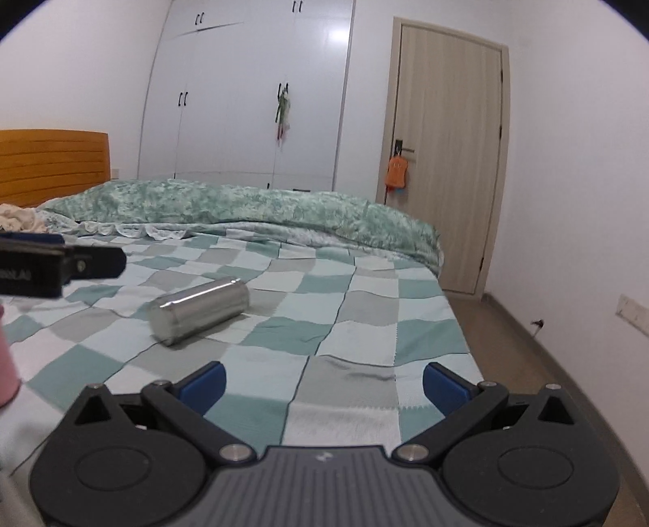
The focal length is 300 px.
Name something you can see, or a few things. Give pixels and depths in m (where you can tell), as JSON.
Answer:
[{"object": "wooden headboard", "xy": [53, 161]}, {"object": "cup", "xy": [199, 310], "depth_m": 0.371}]

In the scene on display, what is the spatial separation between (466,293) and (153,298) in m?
2.162

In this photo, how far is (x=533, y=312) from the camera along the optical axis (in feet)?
4.783

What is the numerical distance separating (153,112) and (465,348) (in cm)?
282.2

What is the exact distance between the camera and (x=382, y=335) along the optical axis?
0.416 meters

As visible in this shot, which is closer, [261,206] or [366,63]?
[261,206]

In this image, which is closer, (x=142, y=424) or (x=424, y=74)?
(x=142, y=424)

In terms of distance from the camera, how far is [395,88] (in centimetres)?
172.7

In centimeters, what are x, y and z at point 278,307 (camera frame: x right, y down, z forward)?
(-8.0, 2.3, 49.0)

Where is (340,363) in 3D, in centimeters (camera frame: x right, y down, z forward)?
(1.6, 8.1, 34.2)

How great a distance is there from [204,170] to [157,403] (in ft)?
7.870

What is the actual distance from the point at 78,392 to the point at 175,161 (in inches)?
94.43

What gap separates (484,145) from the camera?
5.807ft

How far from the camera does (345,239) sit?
2.951 ft

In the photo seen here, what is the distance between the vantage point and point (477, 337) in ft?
5.416

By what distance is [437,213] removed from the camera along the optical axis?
1.983 metres

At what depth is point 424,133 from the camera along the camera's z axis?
1811 mm

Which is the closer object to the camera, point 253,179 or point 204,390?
point 204,390
